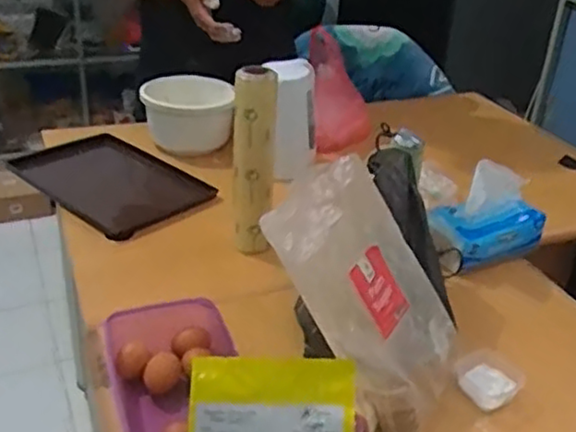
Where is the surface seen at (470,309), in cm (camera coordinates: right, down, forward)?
(27.8, 14.3, 102.1)

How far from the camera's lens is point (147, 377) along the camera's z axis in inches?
33.74

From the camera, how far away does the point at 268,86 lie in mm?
1039

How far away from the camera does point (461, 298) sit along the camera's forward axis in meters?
1.040

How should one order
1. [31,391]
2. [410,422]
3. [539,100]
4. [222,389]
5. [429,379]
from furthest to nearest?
1. [539,100]
2. [31,391]
3. [429,379]
4. [410,422]
5. [222,389]

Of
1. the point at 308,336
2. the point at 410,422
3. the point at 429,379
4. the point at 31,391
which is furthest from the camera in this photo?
the point at 31,391

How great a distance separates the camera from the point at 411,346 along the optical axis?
2.820ft

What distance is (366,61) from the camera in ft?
6.895

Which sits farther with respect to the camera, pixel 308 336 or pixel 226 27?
pixel 226 27

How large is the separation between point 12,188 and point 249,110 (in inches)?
77.92

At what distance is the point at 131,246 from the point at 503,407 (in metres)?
0.669

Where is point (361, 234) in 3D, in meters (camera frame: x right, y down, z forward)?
(0.091, 0.022, 0.835)

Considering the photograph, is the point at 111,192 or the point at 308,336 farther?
the point at 111,192

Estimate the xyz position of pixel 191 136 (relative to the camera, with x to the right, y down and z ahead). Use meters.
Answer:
(-0.216, -0.180, 1.523)

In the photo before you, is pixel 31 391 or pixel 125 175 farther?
pixel 31 391

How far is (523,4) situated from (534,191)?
1.413m

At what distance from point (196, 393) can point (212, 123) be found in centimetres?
96.5

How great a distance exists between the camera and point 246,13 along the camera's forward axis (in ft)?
5.122

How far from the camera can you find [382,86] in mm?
2076

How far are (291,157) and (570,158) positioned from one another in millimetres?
688

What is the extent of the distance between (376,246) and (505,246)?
1.209 ft

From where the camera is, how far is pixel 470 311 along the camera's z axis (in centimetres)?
101.7

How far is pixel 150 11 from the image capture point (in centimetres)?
156.3
